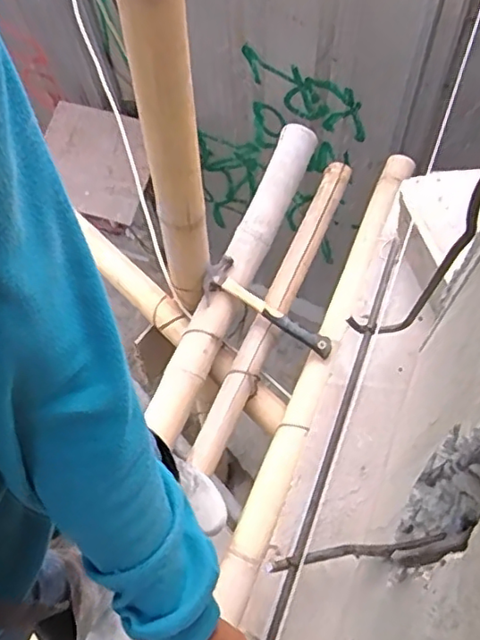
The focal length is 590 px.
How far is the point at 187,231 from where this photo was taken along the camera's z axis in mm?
1177

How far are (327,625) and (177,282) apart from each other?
90.9 centimetres

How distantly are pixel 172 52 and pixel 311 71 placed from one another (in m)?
0.905

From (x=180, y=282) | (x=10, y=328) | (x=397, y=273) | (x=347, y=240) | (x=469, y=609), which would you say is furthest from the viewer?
(x=347, y=240)

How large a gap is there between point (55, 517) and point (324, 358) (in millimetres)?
926

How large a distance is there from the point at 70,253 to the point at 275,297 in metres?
1.042

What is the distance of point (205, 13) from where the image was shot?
1.594 meters

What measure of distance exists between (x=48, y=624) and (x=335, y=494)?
59.3cm

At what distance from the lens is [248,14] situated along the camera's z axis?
1540 millimetres

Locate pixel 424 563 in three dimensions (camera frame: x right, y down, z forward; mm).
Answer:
(99, 130, 318)

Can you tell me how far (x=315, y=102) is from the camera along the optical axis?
173.5 centimetres

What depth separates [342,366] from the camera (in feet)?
2.195

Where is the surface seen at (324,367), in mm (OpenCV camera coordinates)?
(182, 102, 1268)

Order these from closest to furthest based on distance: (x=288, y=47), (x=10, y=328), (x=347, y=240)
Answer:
(x=10, y=328) → (x=288, y=47) → (x=347, y=240)

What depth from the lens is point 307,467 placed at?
0.614 meters

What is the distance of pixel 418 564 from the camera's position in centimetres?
32.4

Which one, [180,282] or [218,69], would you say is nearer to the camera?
[180,282]

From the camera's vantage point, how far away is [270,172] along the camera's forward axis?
1.430 m

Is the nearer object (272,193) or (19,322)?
(19,322)

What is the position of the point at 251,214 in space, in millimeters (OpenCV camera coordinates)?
(28, -246, 1383)

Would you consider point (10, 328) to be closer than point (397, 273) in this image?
Yes

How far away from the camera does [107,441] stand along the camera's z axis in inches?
14.38

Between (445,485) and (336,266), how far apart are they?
1.998 metres
